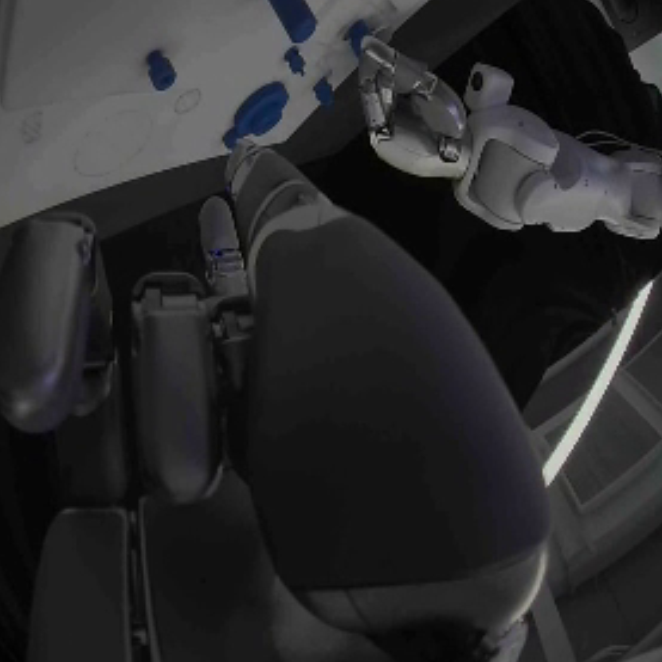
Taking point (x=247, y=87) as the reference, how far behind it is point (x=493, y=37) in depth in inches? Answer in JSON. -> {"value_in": 28.0}
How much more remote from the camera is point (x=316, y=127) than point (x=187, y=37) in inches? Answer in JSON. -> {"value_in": 15.0}
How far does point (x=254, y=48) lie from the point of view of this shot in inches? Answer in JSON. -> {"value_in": 7.8}
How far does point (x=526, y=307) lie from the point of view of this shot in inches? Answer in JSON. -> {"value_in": 41.4}
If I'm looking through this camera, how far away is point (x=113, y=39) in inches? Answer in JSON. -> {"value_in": 3.8}
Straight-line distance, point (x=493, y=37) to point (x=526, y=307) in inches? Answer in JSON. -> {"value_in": 33.6}
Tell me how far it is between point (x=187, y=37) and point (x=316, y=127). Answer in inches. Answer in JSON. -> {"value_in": 16.4}
